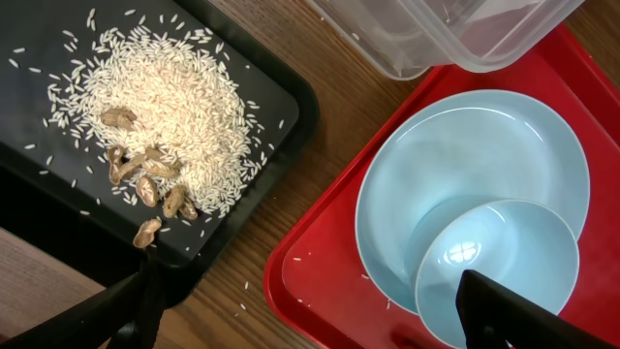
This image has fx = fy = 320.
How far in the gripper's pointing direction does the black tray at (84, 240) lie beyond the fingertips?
4.2 inches.
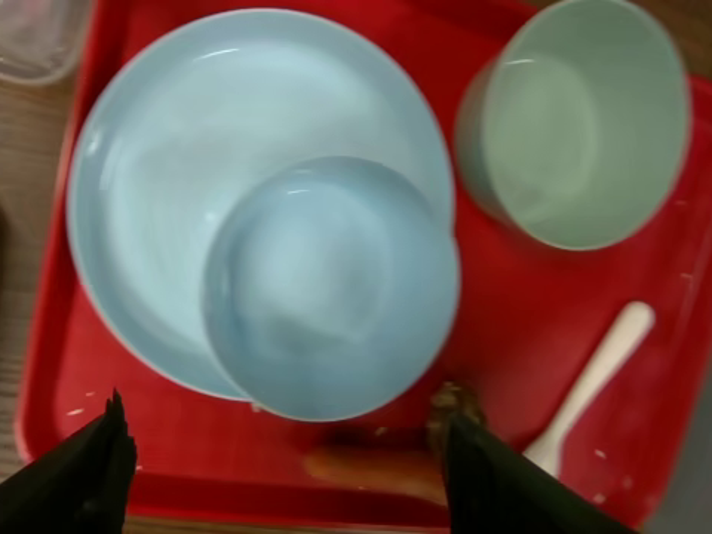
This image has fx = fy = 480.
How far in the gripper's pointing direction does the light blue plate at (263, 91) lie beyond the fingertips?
7.1 inches.
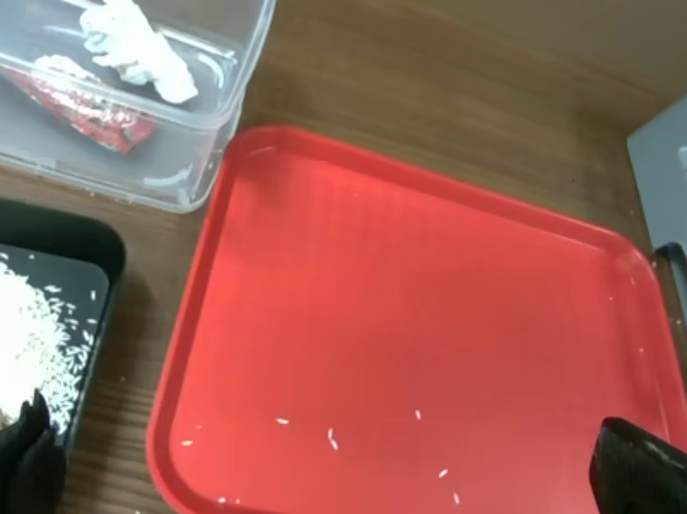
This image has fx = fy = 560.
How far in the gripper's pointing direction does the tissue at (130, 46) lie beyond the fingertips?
14.7 inches.
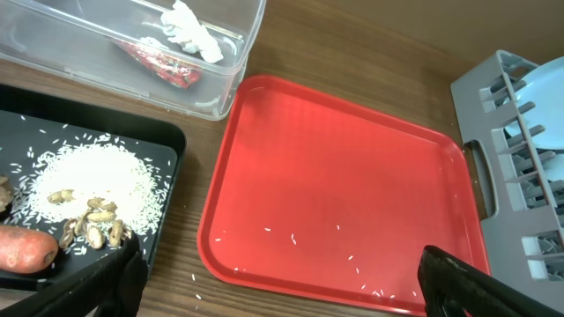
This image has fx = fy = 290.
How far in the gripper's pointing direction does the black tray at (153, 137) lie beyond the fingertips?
9.8 inches.
